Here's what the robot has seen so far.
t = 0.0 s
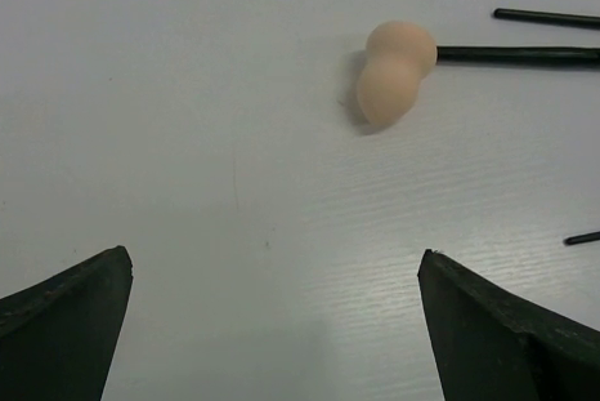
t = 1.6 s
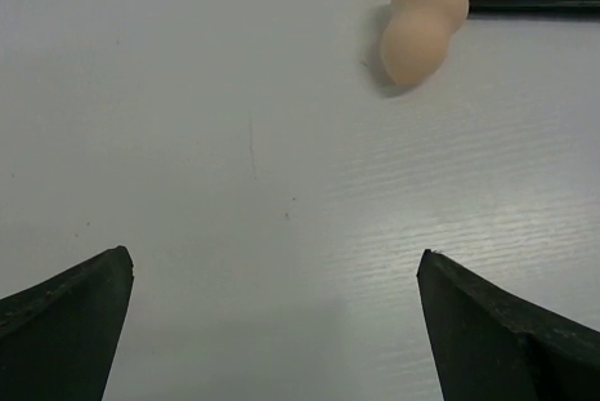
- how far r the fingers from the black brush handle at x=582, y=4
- 24.2 centimetres
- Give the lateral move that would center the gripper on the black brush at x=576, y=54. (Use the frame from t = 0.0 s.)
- Right 17.7 centimetres
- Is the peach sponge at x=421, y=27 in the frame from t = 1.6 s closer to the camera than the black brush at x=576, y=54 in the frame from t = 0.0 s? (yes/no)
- Yes
